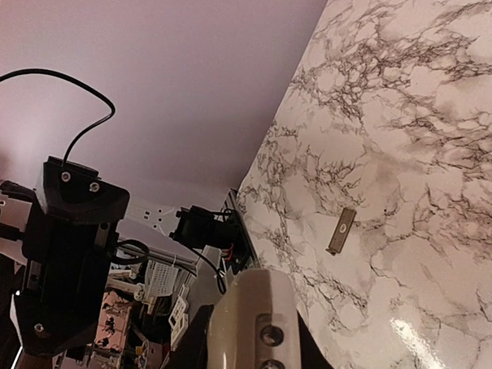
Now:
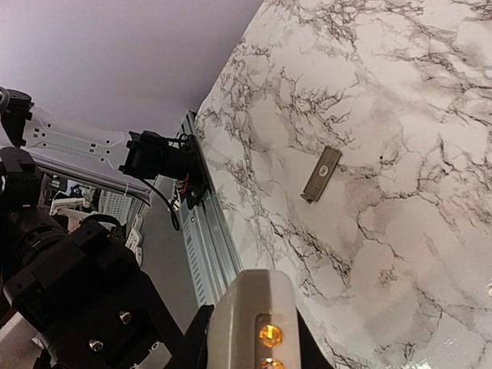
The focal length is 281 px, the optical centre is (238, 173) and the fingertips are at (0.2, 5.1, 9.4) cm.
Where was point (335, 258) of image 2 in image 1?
[355, 296]
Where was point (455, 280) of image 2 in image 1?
[448, 295]
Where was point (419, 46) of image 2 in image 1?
[408, 114]
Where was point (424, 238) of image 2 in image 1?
[420, 267]
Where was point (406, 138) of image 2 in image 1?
[402, 192]
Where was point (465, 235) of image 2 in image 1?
[452, 258]
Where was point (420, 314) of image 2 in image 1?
[423, 328]
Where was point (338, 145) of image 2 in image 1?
[353, 205]
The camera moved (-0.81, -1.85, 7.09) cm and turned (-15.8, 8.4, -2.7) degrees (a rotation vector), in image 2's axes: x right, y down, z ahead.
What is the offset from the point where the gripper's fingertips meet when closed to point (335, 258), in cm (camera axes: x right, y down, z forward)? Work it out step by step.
Same point in image 1: (355, 296)
Lens distortion: too large to triangulate
Depth by eye ~ 23.2 cm
Right of the camera ~ 8.7 cm
Down from the camera ~ 7.6 cm
From the fingertips = (right, down, depth) - fingertips = (8.7, 7.6, 23.2) - (0.2, 5.1, 9.4) = (8.5, 2.5, 13.8) cm
If I closed now, would that point be between the fingertips? no
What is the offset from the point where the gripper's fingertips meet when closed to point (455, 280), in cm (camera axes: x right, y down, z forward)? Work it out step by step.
Same point in image 1: (448, 295)
Lens distortion: noticeable, but triangulation still works here
Corrected for the turn = (448, 295) rotated by (15.8, -8.4, 2.7) degrees = (374, 212)
Shift in x = 374 - 455 = -81 px
Pixels from centre = 374 - 238 = 136 px
Depth = (focal length * move right - pixels from centre * move ahead) / shift = (281 * (-0.81) - 136 * 7.09) / (-81) = (-227.61 - 964.24) / (-81) = -1191.85 / (-81) = 14.7 cm
Right of the camera ~ 15.4 cm
Down from the camera ~ 7.5 cm
From the fingertips = (right, down, depth) - fingertips = (15.4, 7.5, 14.7) - (0.2, 5.1, 9.4) = (15.2, 2.4, 5.3) cm
If I closed now, would that point be between the fingertips? no
